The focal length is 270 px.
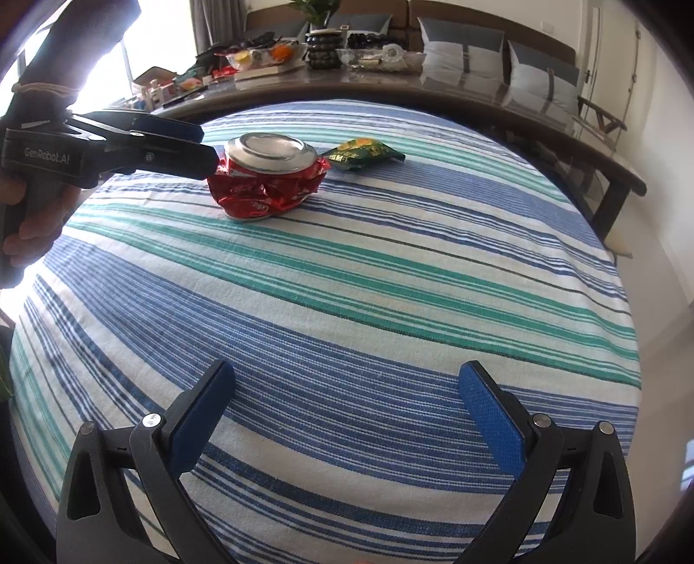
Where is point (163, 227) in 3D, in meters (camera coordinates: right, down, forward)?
(-0.140, -0.046, 0.169)

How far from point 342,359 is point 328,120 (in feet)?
1.012

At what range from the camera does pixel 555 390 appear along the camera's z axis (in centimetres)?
9.2

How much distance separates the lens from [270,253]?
0.486ft

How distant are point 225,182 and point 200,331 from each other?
0.092 m

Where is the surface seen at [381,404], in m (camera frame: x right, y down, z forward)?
(0.014, 0.046, 0.097)

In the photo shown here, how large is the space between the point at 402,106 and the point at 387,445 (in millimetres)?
456

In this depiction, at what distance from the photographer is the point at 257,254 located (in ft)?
0.486

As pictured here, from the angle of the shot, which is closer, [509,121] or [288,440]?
[288,440]

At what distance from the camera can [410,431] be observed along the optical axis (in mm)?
90

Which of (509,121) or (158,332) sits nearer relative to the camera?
(158,332)

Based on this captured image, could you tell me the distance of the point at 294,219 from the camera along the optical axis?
0.546 feet

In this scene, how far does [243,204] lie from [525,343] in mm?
180

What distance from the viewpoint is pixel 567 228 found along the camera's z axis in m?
0.167

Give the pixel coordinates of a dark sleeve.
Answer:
(47, 56)

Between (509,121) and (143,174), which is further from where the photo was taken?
(509,121)

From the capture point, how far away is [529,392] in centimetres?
9.4

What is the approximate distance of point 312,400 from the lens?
99mm
